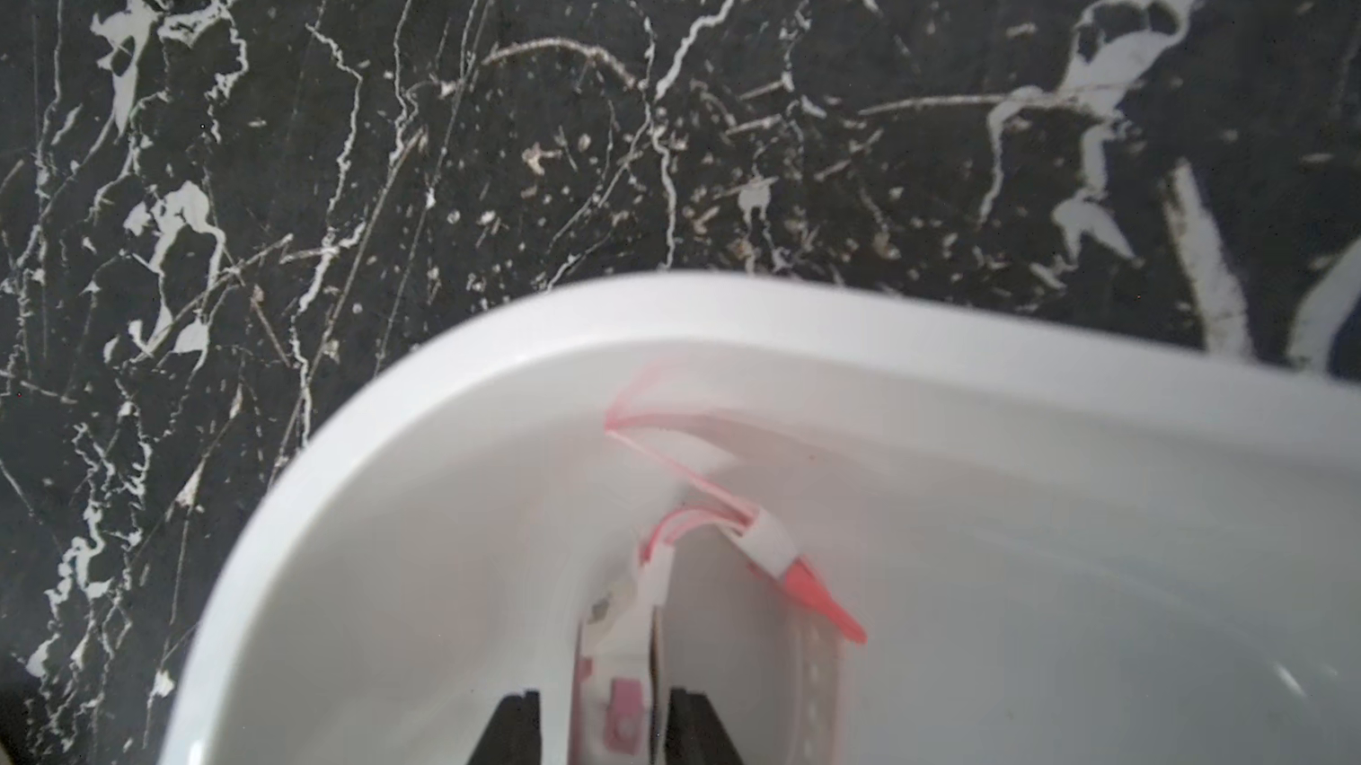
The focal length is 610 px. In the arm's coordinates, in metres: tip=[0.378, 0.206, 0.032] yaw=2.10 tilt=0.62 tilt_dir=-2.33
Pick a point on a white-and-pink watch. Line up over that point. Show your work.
White-and-pink watch: at (616, 722)
Where the gripper would land: (640, 728)
Offset right in the picture ~ -0.001 m
Offset up in the picture ~ 0.006 m
Picture right, in the arm's axes = (cos(yaw), sin(yaw)) = (cos(2.10), sin(2.10)) = (-0.505, 0.863)
Picture up, in the arm's axes = (-sin(yaw), cos(yaw)) = (-0.863, -0.505)
Move = offset right * picture right + offset up * picture up = -0.001 * (-0.505, 0.863) + 0.006 * (-0.863, -0.505) = (-0.005, -0.004) m
New position = tip + move = (0.378, 0.206) + (-0.005, -0.004) = (0.373, 0.202) m
Length of the move = sqrt((-0.005)**2 + (-0.004)**2) = 0.006 m
Lined up to begin with (within 0.02 m)? 0.006 < 0.02, so yes
